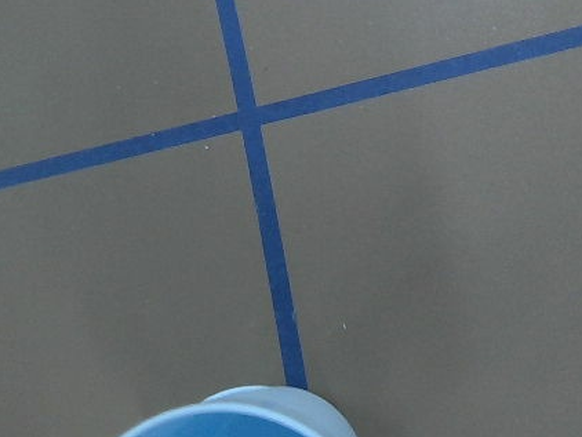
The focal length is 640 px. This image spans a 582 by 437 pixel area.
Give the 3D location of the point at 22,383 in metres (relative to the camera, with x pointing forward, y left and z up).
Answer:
(0.334, 0.136, -0.084)

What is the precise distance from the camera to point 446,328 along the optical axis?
295mm

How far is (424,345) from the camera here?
11.66 inches

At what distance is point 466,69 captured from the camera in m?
0.308

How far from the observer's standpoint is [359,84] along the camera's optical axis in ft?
1.042

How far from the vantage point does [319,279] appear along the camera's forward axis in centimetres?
31.0

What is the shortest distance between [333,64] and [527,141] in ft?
0.340

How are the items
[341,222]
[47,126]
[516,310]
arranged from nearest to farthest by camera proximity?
[516,310] < [341,222] < [47,126]

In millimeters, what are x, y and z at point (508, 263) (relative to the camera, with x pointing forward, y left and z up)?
(293, -102, -21)

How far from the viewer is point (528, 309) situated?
0.289 metres

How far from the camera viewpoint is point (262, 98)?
0.327 metres

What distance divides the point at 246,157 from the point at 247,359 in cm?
10.0

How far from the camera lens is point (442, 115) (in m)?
0.307

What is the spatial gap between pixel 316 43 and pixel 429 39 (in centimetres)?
5.7

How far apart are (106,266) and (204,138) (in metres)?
0.083

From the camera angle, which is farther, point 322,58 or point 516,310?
point 322,58

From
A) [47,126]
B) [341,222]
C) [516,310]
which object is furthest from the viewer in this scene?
[47,126]

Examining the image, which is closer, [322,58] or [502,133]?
[502,133]

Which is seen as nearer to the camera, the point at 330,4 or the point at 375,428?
the point at 375,428

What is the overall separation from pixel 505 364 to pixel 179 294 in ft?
0.525

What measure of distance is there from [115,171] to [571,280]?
23.3 centimetres

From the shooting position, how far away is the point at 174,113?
1.101 feet

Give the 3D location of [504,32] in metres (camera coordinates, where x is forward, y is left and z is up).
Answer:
(0.306, -0.105, 0.092)
